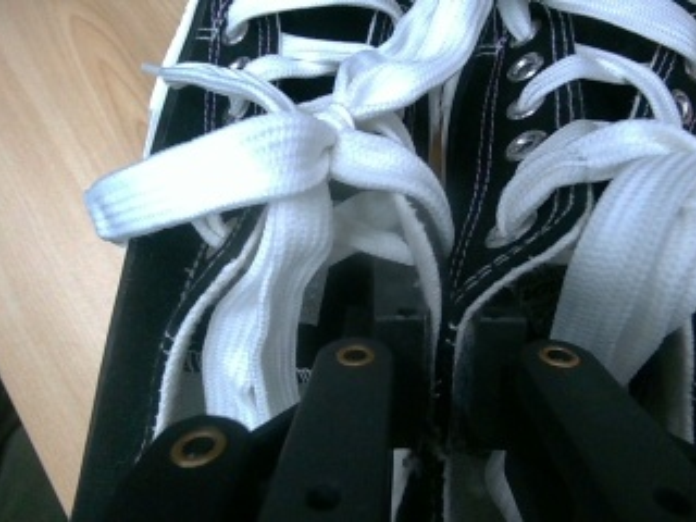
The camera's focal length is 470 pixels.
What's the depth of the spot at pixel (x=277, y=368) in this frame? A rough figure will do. Approx. 4 inches
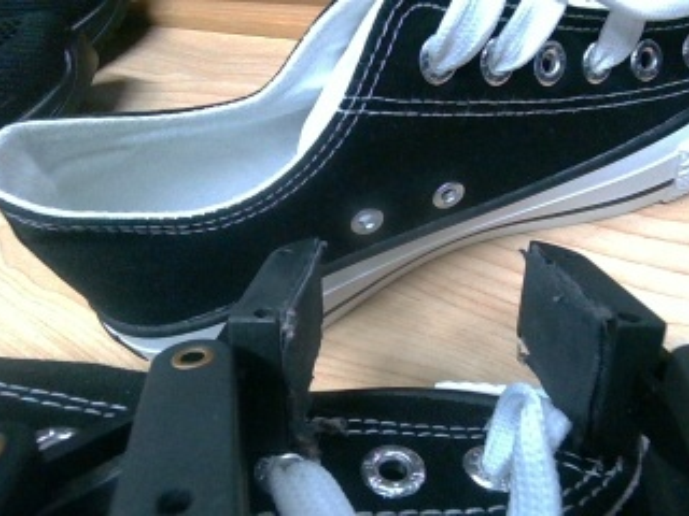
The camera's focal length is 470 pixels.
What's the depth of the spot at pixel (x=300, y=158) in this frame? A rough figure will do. Approx. 4 inches
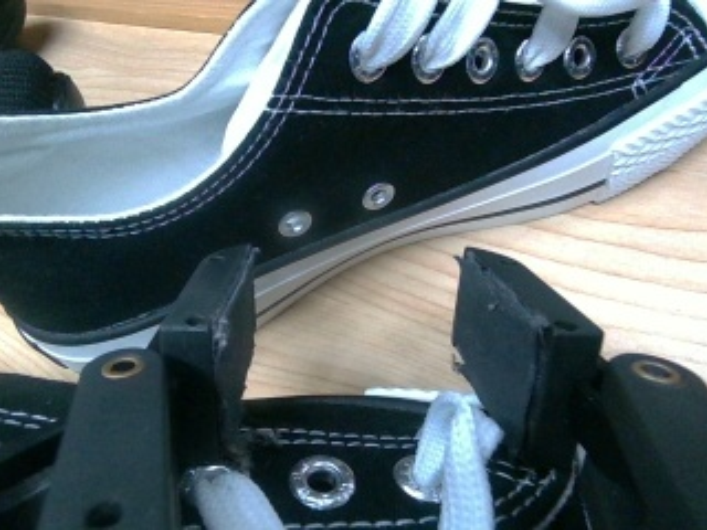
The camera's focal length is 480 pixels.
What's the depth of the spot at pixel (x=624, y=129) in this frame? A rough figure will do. Approx. 6 inches
